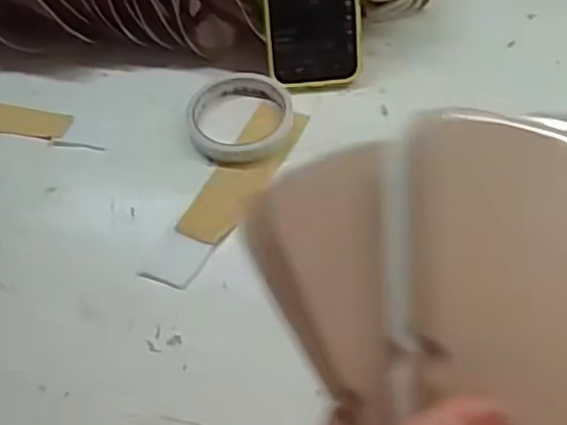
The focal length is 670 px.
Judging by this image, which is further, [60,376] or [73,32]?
[73,32]

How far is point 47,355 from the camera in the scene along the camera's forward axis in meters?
0.462

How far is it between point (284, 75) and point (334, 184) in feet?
1.133

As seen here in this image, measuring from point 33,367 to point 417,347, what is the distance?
0.317 m

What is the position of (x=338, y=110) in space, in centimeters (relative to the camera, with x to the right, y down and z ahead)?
(4.7, -8.7, 58.7)

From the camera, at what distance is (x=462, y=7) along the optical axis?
0.661 meters

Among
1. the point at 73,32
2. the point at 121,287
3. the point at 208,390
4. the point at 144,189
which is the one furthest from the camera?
the point at 73,32

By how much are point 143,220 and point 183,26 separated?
0.625ft

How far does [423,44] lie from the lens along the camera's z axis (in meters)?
0.633

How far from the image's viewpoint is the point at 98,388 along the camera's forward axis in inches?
17.71

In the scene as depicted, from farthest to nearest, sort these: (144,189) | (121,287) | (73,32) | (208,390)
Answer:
(73,32) → (144,189) → (121,287) → (208,390)

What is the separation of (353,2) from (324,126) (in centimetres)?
11.0

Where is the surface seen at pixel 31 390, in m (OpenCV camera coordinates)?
(-0.172, 0.122, 0.446)

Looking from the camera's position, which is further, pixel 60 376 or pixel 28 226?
pixel 28 226

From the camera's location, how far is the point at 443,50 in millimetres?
625

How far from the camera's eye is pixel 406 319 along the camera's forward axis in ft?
0.800

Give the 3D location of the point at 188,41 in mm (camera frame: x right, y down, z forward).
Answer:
(-87, -154, 615)

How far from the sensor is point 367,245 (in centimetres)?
26.0

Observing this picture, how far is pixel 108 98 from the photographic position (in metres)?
0.596

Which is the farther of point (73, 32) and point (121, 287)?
point (73, 32)

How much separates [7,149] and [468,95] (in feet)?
1.316

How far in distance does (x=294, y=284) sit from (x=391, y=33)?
0.445 metres

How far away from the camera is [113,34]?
0.606 metres
